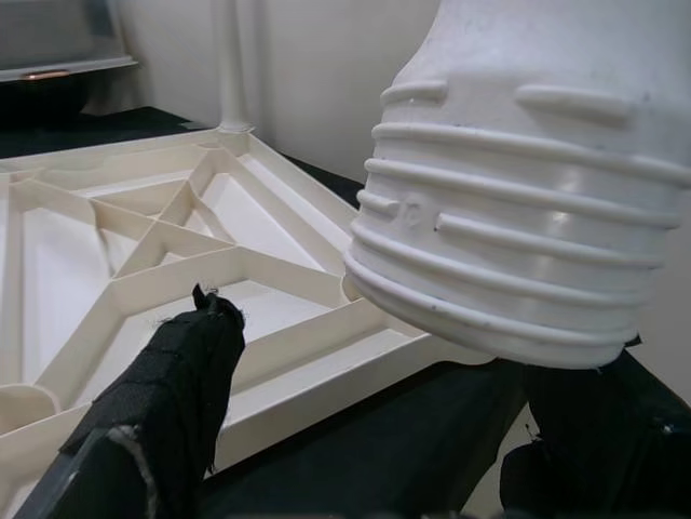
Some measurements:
Identify whichever of point (635, 289) and point (459, 475) lies farther from the camera.
point (459, 475)
I want to know how far point (512, 17) is from point (227, 190). Answer in inches. A rough figure will do. Digits only.
18
Roughly how far is point (571, 214) from point (233, 214) in the actual scene (inches)? A rough figure will do. Digits only.
16
Quick one: how much further out is point (18, 280) than point (512, 17) (inches)? A rough figure will do. Digits only.
10
Along the viewing direction, how far away is point (233, 214) (inches)? A rough figure will do. Digits only.
17
Give me the depth of point (227, 190). Answer in inches. A rough figure will do. Digits only.
19
How much is the distance from point (18, 280) to point (459, 475) (inches)? A rough figure will do. Digits only.
13
